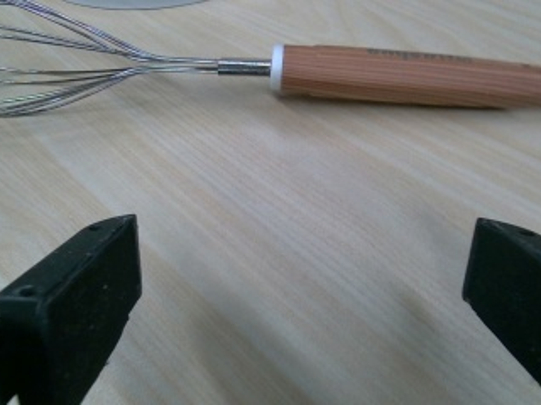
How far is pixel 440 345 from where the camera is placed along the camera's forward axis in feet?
0.354

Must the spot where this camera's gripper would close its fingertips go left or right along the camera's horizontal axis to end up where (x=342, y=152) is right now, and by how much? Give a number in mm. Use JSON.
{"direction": "right", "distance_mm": 20}

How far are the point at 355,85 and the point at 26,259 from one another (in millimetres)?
134

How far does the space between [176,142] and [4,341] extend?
0.103 meters

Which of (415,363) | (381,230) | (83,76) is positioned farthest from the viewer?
(83,76)

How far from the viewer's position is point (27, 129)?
0.154 meters

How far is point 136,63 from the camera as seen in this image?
0.169 metres

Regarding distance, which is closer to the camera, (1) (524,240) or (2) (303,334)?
(1) (524,240)

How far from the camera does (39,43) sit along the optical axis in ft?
0.589

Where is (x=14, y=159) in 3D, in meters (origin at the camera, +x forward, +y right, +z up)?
(0.146, -0.104, 0.017)

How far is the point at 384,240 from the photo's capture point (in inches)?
4.90

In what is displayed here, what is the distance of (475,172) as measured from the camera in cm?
13.5

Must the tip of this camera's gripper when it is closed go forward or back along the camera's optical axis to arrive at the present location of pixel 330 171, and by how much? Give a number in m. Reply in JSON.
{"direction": "forward", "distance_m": 0.026}

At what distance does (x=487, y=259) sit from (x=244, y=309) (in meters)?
0.069

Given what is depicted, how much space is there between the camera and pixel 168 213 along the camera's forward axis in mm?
132

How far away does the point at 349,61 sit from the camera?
0.136 m

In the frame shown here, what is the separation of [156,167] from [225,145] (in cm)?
2.8

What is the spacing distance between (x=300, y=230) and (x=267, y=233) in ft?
0.037

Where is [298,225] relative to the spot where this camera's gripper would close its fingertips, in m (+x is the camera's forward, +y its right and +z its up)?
(0.016, 0.003, -0.001)

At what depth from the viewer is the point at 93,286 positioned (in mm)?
66

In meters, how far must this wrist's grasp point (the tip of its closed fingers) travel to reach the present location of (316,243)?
0.017

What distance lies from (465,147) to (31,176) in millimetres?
169

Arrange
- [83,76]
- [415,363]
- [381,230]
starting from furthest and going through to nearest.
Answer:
[83,76], [381,230], [415,363]

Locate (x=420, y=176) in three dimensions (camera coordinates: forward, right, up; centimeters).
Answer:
(13.5, 5.5, 1.0)

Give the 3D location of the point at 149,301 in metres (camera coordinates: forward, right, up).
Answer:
(0.118, -0.039, -0.032)

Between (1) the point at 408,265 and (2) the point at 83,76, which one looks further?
(2) the point at 83,76

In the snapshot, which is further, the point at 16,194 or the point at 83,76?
the point at 83,76
